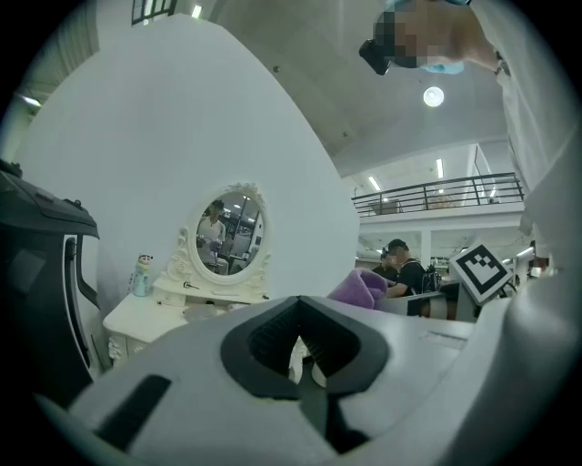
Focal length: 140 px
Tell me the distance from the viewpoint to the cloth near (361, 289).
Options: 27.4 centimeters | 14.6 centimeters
14.6 centimeters
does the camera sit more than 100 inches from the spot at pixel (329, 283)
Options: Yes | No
No
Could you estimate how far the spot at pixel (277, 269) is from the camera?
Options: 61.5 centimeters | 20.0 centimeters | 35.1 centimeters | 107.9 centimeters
107.9 centimeters
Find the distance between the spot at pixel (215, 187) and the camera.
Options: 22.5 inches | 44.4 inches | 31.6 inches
31.6 inches
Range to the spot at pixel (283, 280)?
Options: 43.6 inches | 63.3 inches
43.6 inches
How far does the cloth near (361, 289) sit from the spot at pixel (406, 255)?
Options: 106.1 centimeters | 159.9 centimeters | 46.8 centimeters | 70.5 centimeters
159.9 centimeters
